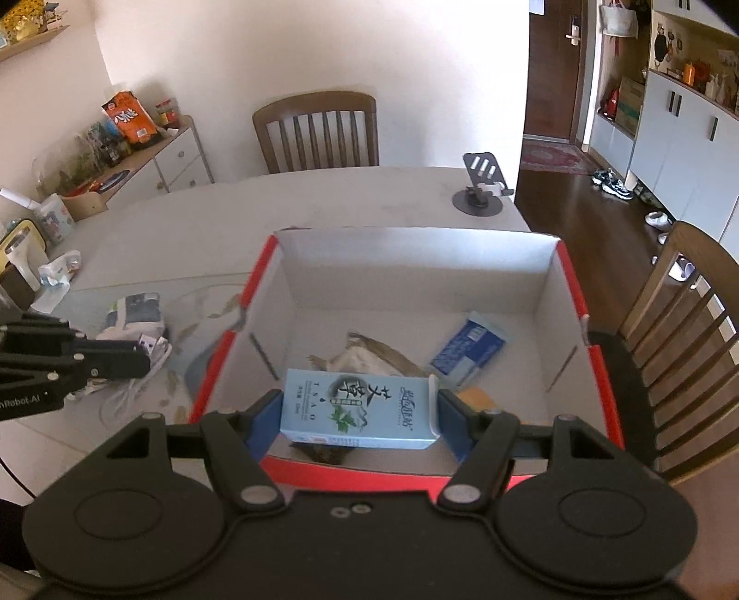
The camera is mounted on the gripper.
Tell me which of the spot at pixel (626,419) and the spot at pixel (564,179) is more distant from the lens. It would be the spot at pixel (564,179).
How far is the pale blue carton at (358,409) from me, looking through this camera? Somewhere near 128 millimetres.
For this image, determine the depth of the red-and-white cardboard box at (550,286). Roughly 301 millimetres from the viewpoint.
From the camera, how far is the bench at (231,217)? Around 570 millimetres.
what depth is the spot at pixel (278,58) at Depth: 947 millimetres.
